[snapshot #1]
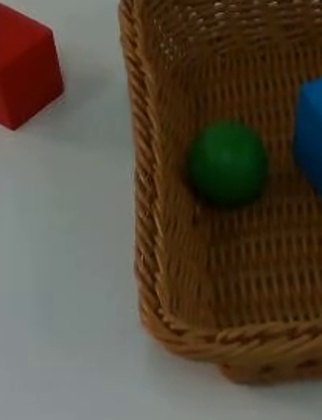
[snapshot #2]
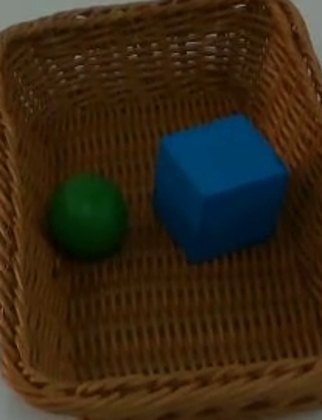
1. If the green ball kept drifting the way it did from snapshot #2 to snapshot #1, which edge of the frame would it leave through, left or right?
right
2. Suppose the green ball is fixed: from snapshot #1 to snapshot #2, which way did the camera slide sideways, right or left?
right
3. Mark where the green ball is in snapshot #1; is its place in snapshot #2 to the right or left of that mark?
left
